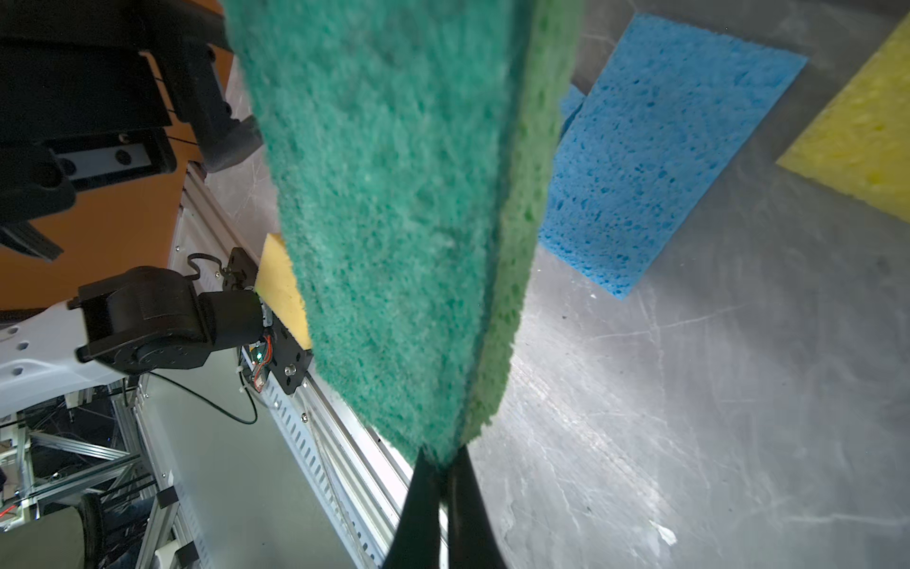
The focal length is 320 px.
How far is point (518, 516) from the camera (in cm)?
22.5
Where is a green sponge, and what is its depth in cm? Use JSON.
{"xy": [405, 97], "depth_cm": 5.0}
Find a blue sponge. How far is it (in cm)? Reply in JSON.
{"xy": [684, 93], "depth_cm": 15.6}
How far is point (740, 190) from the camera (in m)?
0.157
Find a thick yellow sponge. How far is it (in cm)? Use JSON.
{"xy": [276, 283], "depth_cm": 35.2}
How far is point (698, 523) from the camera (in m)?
0.170
